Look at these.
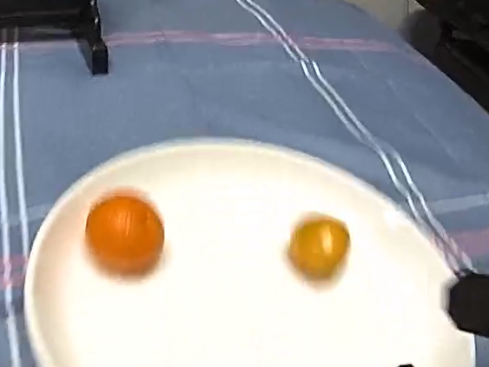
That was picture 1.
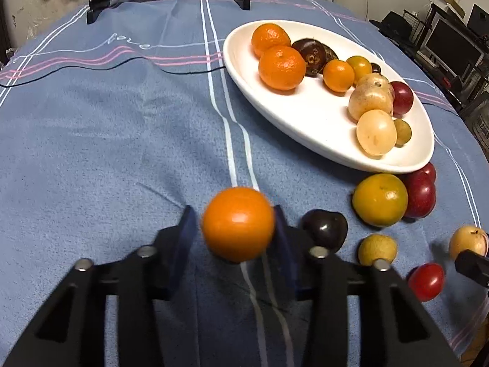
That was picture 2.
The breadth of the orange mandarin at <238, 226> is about 3.6 centimeters.
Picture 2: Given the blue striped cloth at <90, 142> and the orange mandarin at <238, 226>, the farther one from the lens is the blue striped cloth.
